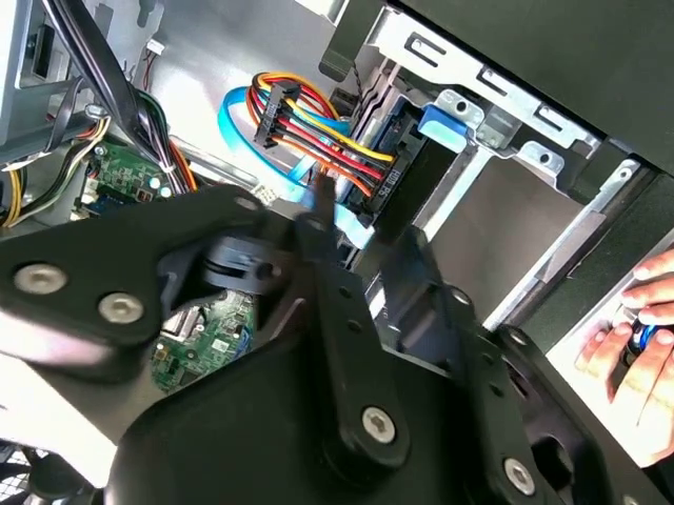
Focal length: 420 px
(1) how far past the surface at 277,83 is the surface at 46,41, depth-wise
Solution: around 0.120 metres
